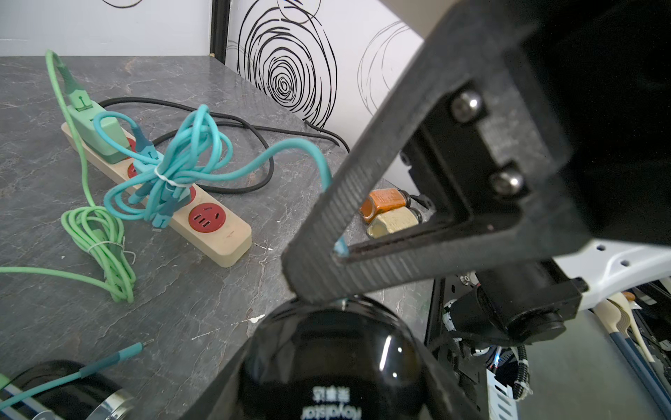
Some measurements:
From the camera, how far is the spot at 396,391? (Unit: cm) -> 6.5 centimeters
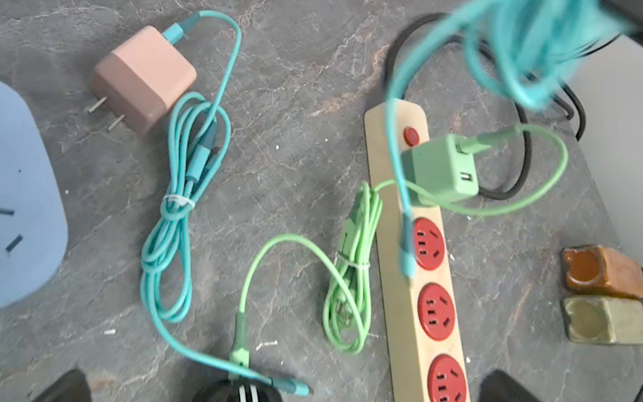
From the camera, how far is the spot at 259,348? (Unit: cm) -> 25.4 centimeters
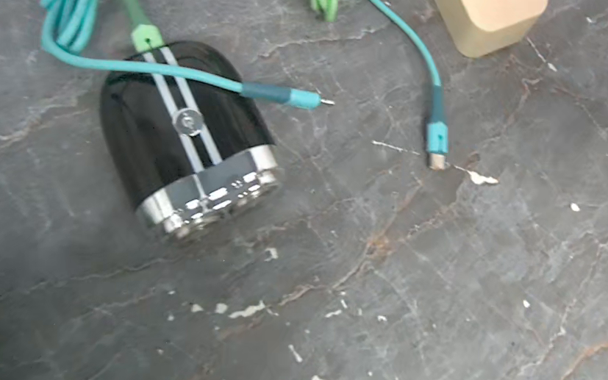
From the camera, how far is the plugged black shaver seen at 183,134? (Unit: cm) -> 19.0 centimeters
